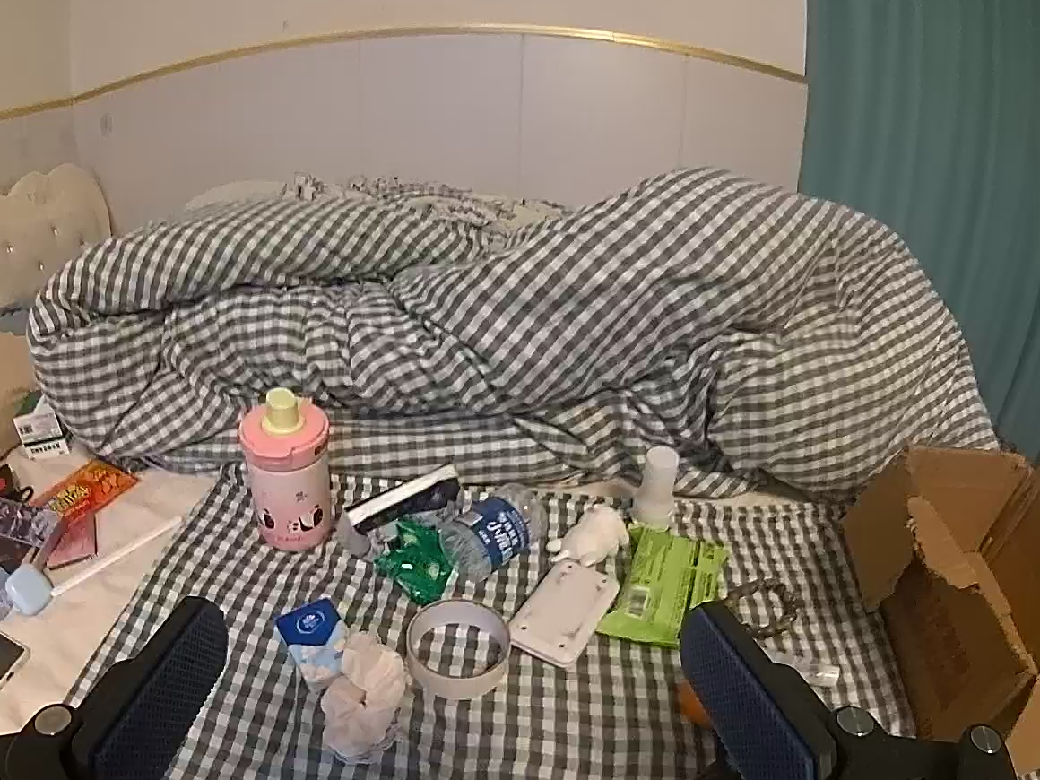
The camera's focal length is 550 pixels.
Query: Relative to the photo, should the pink bottle be pushed down or up so it arrives at the tape roll? Format: JSON
Result: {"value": "down"}
Query: Would the robot find the pink bottle narrow enough for its fingers, which open to 0.04 meters? Format: JSON
Result: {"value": false}
Query: To place the pink bottle at the tape roll, which direction across the image would it travel, left or right? Format: JSON
Result: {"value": "right"}
